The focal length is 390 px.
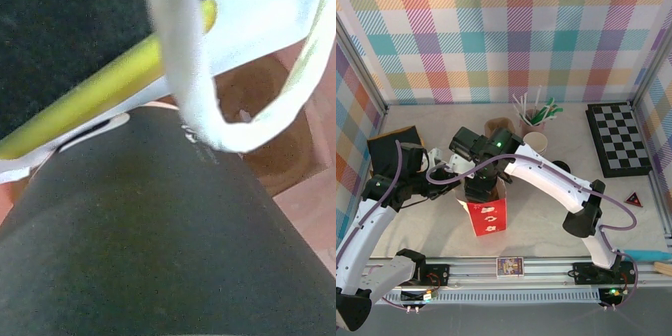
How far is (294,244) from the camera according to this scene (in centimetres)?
6.4

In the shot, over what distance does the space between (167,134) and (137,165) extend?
0.048ft

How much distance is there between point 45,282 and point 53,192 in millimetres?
23

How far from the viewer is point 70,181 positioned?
7.1 centimetres

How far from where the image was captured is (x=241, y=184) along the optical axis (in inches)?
2.88

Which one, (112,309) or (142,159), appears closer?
(112,309)

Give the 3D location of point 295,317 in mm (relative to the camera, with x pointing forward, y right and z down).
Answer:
(47, 15, 18)

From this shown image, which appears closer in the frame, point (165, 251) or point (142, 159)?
point (165, 251)

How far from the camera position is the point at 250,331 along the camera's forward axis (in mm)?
43

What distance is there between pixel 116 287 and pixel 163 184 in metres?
0.022

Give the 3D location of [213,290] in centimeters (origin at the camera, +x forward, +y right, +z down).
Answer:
(4.7, 0.5, 1.4)

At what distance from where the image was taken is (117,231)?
0.185 feet

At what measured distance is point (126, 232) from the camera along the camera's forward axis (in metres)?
0.056

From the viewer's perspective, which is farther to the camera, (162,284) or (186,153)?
(186,153)

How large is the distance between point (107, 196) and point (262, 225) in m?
0.025

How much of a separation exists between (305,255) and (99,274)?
3.4cm

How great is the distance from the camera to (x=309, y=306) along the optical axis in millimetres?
51

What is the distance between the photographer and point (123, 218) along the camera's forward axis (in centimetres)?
5.9

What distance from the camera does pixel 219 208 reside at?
0.204 ft

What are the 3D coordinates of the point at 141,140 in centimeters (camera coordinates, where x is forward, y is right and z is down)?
(7.9, -0.5, -0.6)
